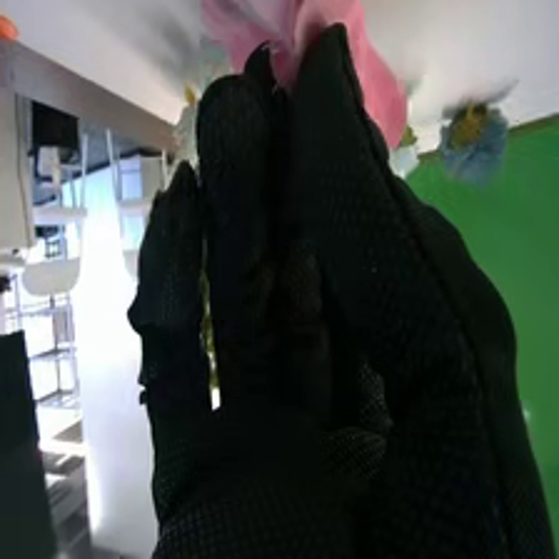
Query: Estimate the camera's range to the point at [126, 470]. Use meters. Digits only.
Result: 2.85
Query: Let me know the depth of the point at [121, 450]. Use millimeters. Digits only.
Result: 2856
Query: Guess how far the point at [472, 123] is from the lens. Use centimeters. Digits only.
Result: 21
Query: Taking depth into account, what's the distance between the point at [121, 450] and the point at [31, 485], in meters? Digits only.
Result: 2.53
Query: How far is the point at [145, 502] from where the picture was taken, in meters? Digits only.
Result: 2.80
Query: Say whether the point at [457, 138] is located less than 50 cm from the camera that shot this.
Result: yes
